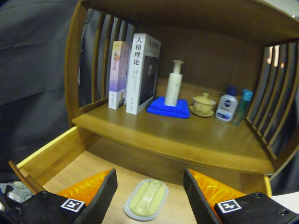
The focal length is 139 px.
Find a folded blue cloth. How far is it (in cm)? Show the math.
Pixel: (169, 108)
Opposite edges: (150, 104), (188, 109)
Apparent span = √((188 − 150)² + (109 − 104)²) = 38 px
True span ≈ 12.3 cm
Depth = focal length × true span / apparent span = 139 × 12.3 / 38 = 45.0 cm
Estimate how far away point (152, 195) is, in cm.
24.8
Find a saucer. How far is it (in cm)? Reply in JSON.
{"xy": [207, 115], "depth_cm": 43.4}
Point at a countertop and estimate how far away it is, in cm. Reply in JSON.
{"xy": [185, 138], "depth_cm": 31.3}
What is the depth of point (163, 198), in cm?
25.0
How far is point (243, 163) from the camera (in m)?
0.23
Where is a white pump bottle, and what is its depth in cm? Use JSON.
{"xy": [174, 84], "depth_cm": 43.9}
